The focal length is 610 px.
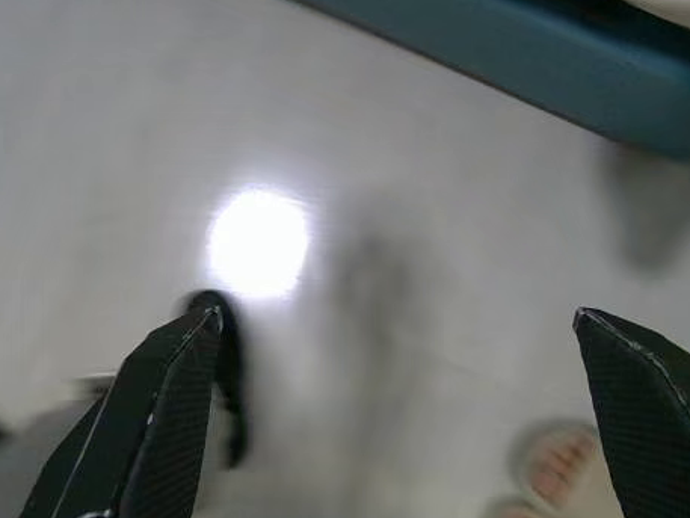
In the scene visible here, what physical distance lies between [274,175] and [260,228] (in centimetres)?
5.8

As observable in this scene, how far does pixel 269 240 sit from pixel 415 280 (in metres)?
0.156

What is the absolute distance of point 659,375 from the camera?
0.284 feet

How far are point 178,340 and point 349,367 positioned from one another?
21.06 inches

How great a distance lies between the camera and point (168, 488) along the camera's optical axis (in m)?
0.083

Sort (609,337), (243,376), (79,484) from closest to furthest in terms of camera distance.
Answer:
(79,484) → (609,337) → (243,376)

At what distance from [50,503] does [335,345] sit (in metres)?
0.557

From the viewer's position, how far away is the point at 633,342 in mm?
96

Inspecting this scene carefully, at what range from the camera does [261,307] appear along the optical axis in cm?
61.8

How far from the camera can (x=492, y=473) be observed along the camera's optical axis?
61.6 cm

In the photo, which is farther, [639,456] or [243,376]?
[243,376]

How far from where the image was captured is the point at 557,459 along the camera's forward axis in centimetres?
55.5

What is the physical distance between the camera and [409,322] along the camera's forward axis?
62.8 centimetres

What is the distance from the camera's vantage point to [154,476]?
79 mm

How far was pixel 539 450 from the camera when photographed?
1.889ft

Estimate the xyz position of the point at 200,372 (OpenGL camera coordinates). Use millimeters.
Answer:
(-24, -18, -100)

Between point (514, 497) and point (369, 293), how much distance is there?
0.252 meters

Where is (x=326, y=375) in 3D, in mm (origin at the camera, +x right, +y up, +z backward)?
(-19, -117, -620)

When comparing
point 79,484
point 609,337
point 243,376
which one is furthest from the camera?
point 243,376

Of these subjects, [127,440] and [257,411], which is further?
[257,411]

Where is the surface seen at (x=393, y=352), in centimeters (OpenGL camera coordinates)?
(4.9, -9.5, -62.2)

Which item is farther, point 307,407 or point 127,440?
point 307,407

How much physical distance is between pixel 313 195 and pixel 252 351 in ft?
0.558
